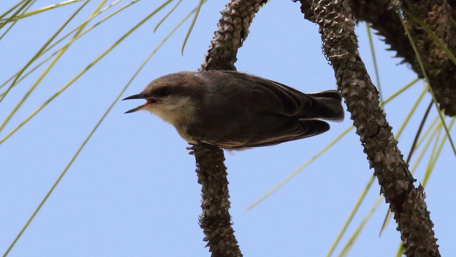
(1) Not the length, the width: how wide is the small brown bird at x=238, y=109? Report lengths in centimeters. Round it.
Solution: 4 cm
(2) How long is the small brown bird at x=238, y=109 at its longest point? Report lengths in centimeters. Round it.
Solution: 10 cm
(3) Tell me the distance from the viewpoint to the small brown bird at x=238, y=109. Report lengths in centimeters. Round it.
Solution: 35 cm
